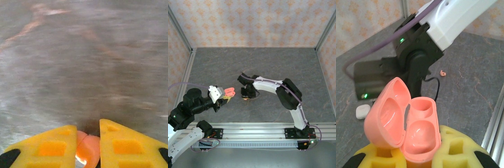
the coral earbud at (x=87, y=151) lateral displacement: 0.1 centimeters to the left
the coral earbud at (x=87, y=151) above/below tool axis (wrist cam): 0.6 centimeters down
